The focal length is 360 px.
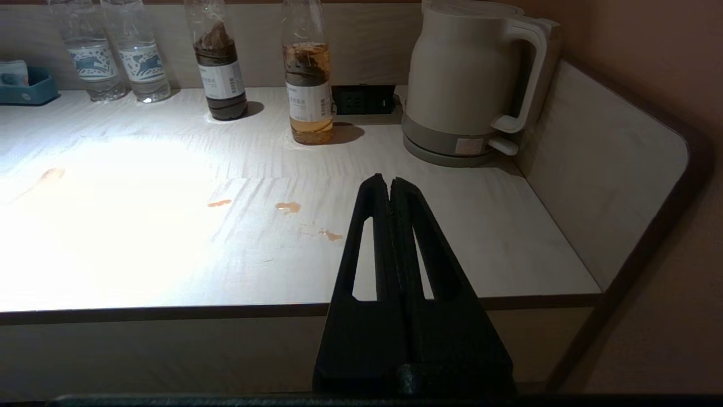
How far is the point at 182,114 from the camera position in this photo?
0.62 metres

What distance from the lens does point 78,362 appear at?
355mm

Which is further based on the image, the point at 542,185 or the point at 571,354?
the point at 542,185

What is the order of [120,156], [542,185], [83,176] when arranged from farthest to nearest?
[120,156] > [83,176] > [542,185]

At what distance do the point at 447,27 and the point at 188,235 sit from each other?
0.36 metres

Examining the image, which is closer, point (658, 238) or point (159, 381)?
point (658, 238)

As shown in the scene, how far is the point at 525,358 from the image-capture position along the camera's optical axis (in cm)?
38.6

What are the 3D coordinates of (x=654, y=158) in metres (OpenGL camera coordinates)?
(0.219, 0.035, -0.274)

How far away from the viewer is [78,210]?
0.42 m

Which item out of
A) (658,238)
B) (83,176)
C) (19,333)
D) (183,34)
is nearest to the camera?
(658,238)

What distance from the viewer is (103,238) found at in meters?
0.38

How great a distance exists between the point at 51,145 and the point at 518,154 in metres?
0.67

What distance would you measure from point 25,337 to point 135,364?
93 mm

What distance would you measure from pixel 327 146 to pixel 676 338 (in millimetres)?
432

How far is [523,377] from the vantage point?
16.22 inches

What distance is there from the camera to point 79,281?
33.8 cm

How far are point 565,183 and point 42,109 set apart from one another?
82.8 centimetres

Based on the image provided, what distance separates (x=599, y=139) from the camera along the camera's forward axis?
331mm

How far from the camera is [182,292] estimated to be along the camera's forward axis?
1.080 feet

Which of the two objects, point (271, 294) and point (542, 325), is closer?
point (271, 294)

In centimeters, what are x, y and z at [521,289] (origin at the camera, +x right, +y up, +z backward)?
(14.4, -7.7, -33.5)

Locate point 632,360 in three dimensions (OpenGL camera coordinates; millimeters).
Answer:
(239, -139, -325)
